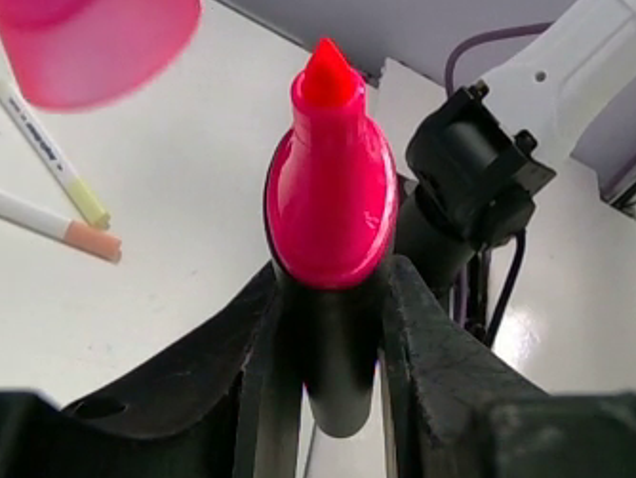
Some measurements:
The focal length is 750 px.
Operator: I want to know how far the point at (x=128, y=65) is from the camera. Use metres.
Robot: 0.075 m
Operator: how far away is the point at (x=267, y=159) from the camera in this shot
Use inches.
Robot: 22.7 in
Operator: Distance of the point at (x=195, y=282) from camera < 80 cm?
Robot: yes
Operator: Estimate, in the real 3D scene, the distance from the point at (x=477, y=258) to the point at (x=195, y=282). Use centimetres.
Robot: 25.7 cm
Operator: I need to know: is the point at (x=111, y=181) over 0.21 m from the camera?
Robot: yes
